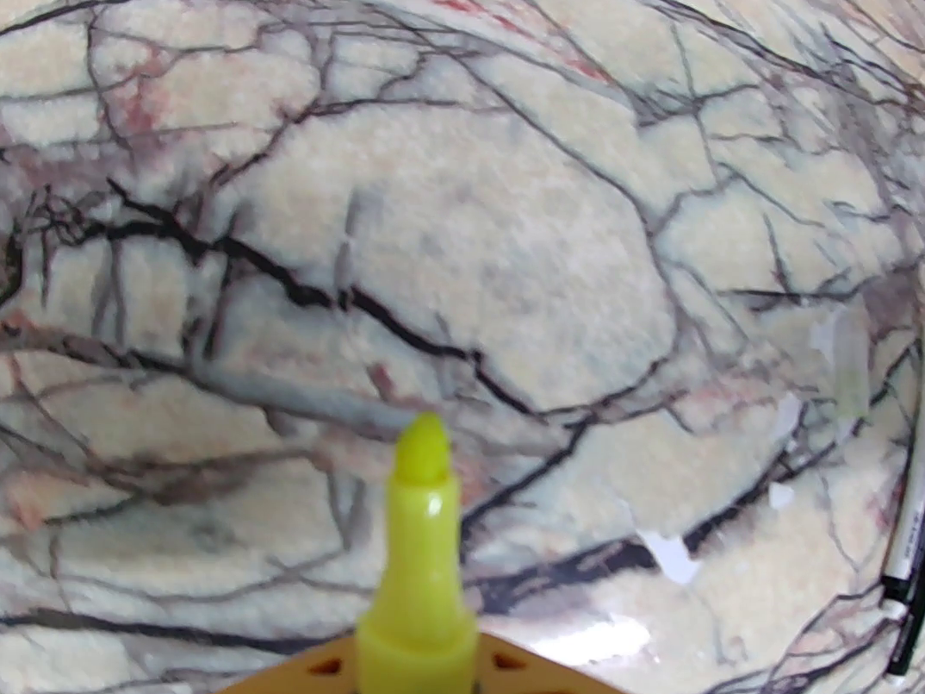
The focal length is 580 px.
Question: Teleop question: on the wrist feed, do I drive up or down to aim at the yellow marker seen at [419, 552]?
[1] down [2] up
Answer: 2

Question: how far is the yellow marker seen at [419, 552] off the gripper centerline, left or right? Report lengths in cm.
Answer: Right: 0.5 cm

